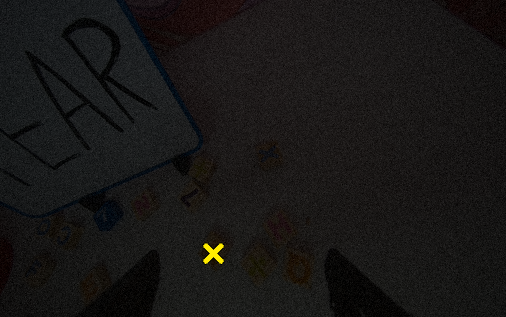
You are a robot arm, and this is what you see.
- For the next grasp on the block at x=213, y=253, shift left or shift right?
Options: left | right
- left
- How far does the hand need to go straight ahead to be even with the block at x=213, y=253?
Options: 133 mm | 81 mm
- 81 mm
